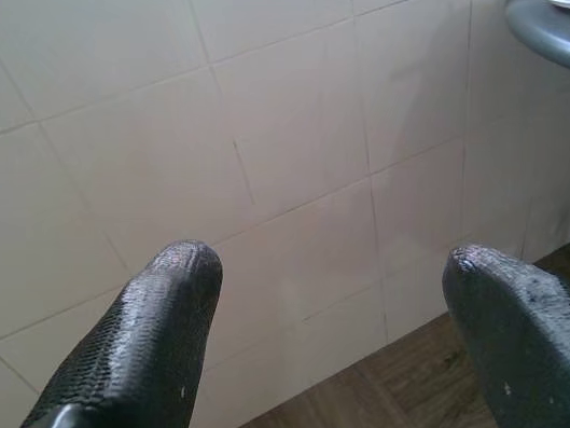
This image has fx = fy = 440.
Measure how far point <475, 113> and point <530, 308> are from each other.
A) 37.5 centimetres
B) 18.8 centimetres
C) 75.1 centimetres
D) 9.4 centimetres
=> C) 75.1 centimetres
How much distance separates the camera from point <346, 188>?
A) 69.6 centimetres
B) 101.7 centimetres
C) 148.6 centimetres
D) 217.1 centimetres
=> A) 69.6 centimetres
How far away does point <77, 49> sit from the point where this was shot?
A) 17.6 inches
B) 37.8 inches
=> A) 17.6 inches
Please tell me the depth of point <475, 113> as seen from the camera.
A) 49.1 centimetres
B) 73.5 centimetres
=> B) 73.5 centimetres
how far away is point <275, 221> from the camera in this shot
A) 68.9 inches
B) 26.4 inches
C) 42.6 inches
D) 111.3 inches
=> B) 26.4 inches
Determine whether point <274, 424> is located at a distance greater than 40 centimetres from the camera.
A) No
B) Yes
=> B) Yes
